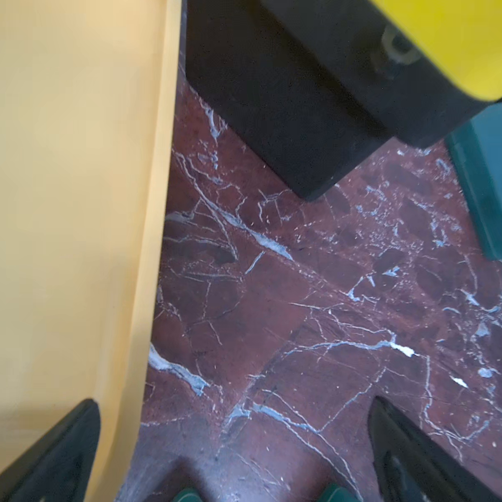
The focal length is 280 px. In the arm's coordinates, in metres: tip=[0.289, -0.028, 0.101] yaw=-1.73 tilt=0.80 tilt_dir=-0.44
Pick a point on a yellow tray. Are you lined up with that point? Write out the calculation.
Yellow tray: pixel (3, 107)
Spot straight below the gripper: (194, 376)
Error right in the picture ≈ -0.133 m
Error up in the picture ≈ 0.159 m
Picture right, in the arm's axes = (cos(yaw), sin(yaw)) = (cos(-1.73), sin(-1.73)) = (-0.159, -0.987)
Picture up, in the arm's axes = (-sin(yaw), cos(yaw)) = (0.987, -0.159)
Move = error right × picture right + error up × picture up = -0.133 × (-0.159, -0.987) + 0.159 × (0.987, -0.159) = (0.178, 0.106) m
Goal = tip + move = (0.289, -0.028) + (0.178, 0.106) = (0.467, 0.078) m
Distance to move = √(0.178² + 0.106²) = 0.207 m
Lined up (within 0.02 m)? 0.207 ≥ 0.02, so no
